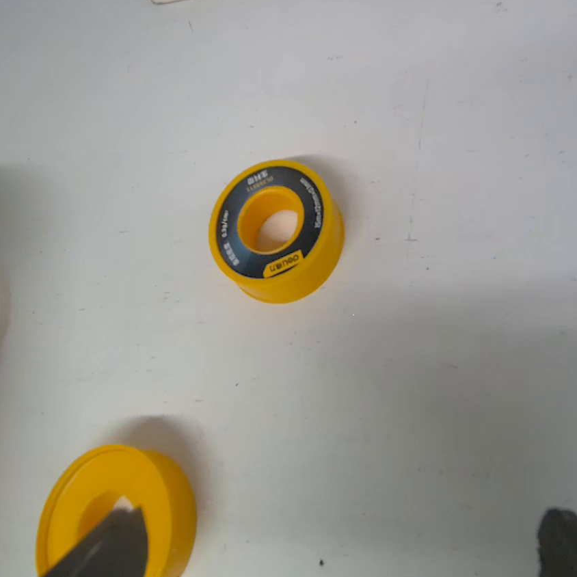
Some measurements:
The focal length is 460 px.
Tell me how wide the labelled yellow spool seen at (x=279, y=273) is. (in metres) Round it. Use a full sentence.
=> The span of the labelled yellow spool seen at (x=279, y=273) from edge to edge is 0.05 m.
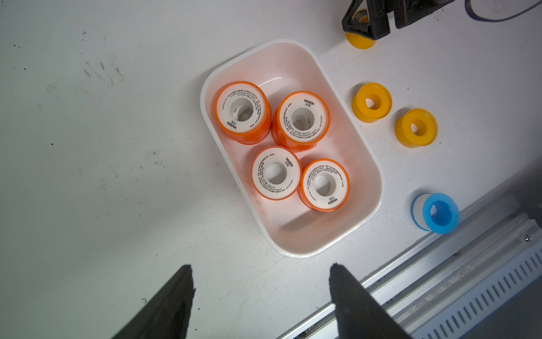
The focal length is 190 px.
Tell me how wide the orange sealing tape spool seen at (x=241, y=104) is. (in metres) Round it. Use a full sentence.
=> The span of the orange sealing tape spool seen at (x=241, y=104) from edge to edge is 0.07 m.
